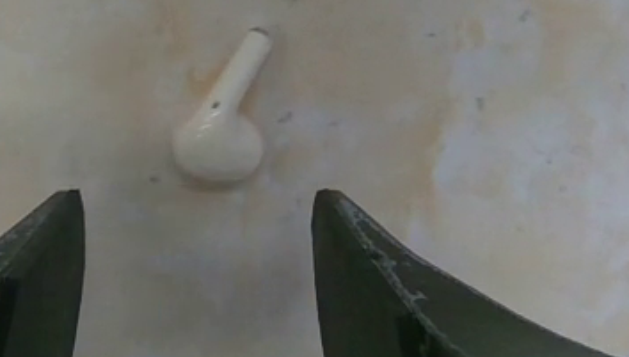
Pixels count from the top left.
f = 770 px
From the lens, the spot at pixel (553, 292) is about 8.1 inches away.
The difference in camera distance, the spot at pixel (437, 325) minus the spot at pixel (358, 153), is -3.4 inches.
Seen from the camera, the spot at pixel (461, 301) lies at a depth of 3.8 inches.
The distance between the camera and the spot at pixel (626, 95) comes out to 7.7 inches.
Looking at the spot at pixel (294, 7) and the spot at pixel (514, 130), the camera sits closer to the spot at pixel (294, 7).
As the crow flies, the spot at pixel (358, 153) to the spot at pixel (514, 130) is 1.6 inches.
